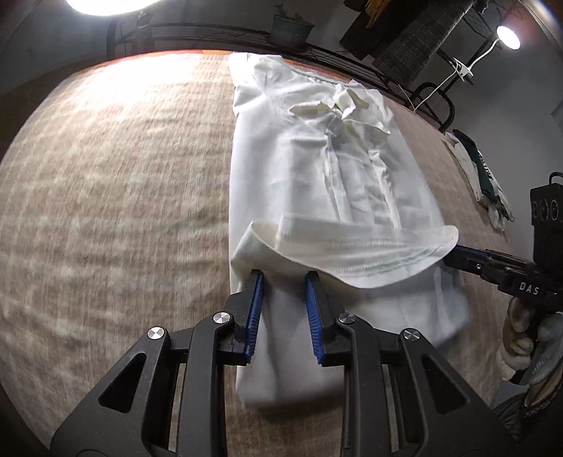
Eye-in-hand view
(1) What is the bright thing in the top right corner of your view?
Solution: A lit lamp
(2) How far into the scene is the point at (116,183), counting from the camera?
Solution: 128 mm or so.
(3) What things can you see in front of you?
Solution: A white shirt, a brownish table surface, lamps, a potted plant, dark cloth, and another robot gripper
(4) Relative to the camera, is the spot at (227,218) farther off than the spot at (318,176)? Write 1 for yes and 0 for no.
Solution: 0
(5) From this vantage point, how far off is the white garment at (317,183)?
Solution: Its depth is about 163 mm.
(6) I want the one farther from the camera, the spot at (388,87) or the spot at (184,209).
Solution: The farther one is the spot at (388,87).
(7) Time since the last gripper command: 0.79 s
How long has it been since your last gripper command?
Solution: 0.79 s
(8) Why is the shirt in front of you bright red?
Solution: The shirt isn't red; it's white.
